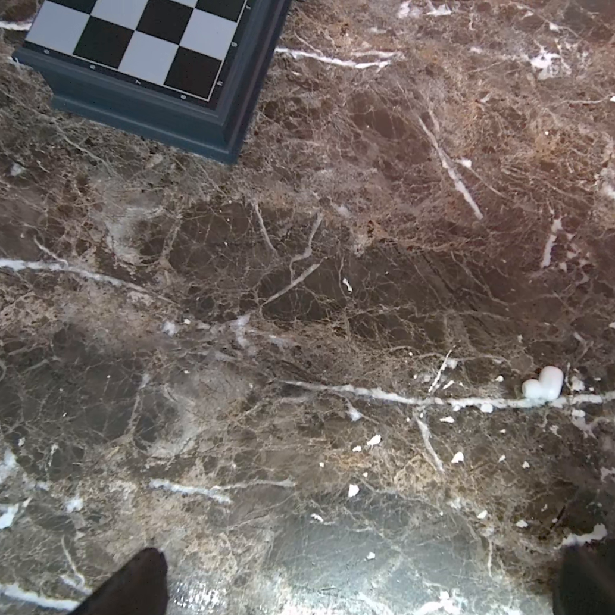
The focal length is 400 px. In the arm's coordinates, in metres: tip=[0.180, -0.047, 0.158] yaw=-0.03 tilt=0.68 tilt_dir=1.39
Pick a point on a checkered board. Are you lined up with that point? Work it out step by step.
Checkered board: pixel (156, 40)
Going straight down, the gripper lands at: (321, 484)
Gap right in the picture ≈ -0.105 m
Gap up in the picture ≈ 0.248 m
Picture right, in the arm's axes = (cos(yaw), sin(yaw)) = (cos(-0.03), sin(-0.03)) = (1.000, -0.030)
Picture up, in the arm's axes = (-sin(yaw), cos(yaw)) = (0.030, 1.000)
Move = gap right × picture right + gap up × picture up = -0.105 × (1.000, -0.030) + 0.248 × (0.030, 1.000) = (-0.098, 0.251) m
Goal = tip + move = (0.180, -0.047) + (-0.098, 0.251) = (0.082, 0.204) m
Length of the move = √((-0.098)² + 0.251²) = 0.269 m
Lined up (within 0.02 m)? 0.269 ≥ 0.02, so no
